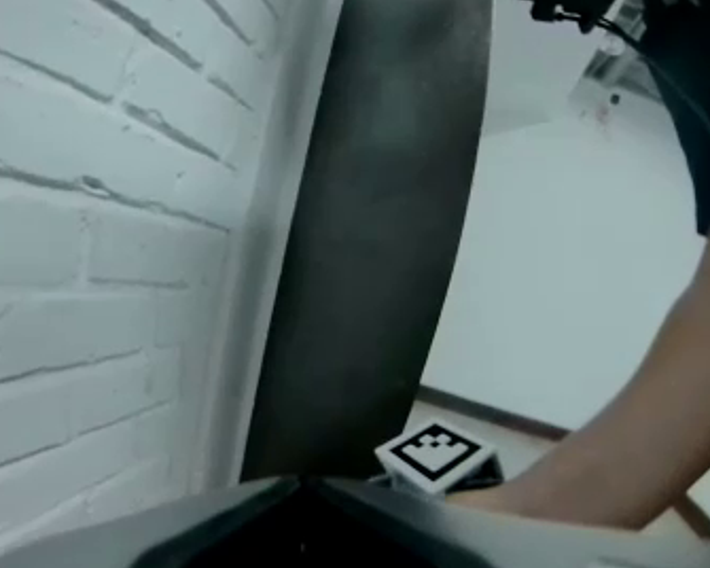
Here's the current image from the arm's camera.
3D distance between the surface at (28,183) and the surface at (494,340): 2.948 m
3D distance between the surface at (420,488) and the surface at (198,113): 0.334 m
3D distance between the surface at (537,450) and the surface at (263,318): 2.997 m
